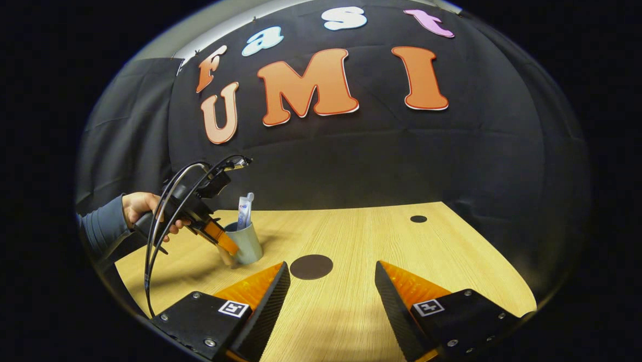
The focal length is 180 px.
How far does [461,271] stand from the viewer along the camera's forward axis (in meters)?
0.20

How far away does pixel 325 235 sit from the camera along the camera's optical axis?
0.45 m

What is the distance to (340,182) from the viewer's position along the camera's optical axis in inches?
24.13

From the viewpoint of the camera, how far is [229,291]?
0.270ft

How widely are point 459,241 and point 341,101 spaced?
0.56 meters

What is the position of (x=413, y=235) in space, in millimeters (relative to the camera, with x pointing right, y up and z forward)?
(227, -149, 363)

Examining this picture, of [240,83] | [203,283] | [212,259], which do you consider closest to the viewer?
[203,283]

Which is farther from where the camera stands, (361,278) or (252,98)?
(252,98)

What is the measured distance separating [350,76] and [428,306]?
0.63m

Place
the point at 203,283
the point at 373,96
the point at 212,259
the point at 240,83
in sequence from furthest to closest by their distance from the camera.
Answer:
the point at 240,83, the point at 373,96, the point at 212,259, the point at 203,283

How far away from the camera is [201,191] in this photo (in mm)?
275

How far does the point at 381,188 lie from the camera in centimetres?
58.1

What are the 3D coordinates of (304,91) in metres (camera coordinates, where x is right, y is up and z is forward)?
(-0.060, 0.350, 0.528)

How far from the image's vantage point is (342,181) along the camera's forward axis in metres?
0.61

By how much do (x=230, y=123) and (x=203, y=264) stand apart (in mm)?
619

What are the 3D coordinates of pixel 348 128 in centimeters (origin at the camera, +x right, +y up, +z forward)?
(8.8, 19.6, 53.9)

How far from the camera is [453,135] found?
0.44 m

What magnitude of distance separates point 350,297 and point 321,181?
0.46m

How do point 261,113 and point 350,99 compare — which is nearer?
point 350,99

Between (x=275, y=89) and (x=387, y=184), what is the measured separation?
22.14 inches

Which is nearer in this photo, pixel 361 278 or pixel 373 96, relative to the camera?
pixel 361 278

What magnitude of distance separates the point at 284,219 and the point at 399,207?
41.1 centimetres

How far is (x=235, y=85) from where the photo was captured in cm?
58.5
